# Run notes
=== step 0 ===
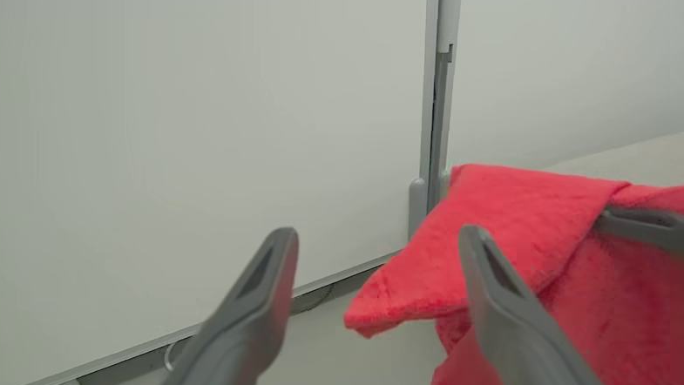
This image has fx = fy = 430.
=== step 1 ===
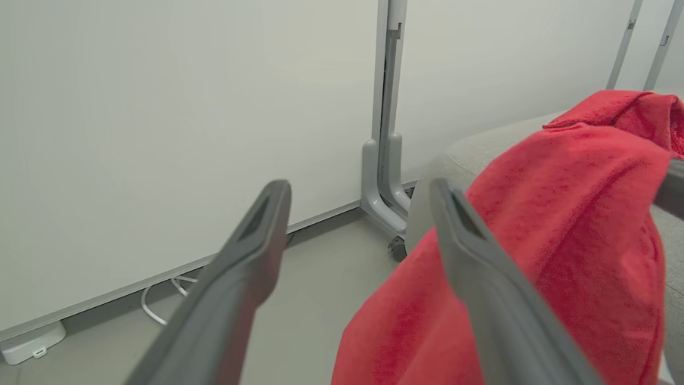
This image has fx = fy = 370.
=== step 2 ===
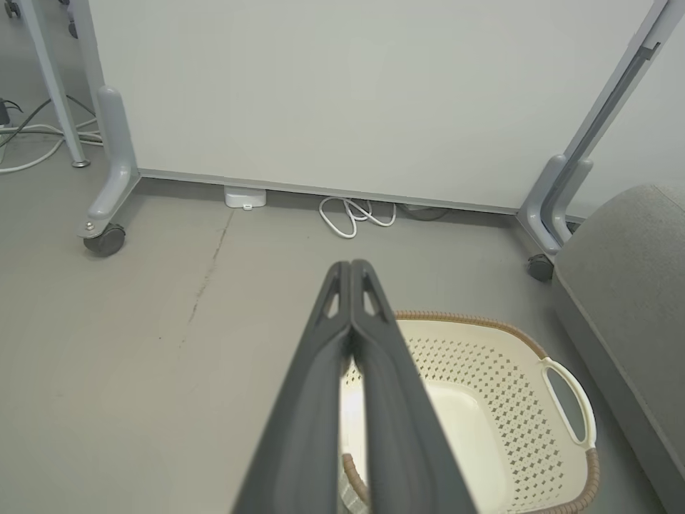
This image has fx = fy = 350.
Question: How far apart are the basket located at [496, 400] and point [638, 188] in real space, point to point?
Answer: 423mm

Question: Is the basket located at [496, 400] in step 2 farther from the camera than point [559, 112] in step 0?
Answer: no

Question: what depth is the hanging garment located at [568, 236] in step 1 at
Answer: 131mm

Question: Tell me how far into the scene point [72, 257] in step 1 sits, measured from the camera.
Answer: 634mm

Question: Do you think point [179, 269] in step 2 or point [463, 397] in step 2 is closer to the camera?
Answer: point [463, 397] in step 2

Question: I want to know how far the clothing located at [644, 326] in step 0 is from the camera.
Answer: 160mm

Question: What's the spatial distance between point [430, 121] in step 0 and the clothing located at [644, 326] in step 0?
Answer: 699mm

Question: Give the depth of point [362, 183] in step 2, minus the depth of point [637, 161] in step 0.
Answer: 216mm

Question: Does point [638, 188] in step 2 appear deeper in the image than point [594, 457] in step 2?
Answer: yes

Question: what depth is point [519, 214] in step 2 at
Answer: 886mm

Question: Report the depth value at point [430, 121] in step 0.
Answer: 829mm

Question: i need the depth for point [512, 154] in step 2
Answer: 761mm

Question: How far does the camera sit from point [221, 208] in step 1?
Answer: 737mm

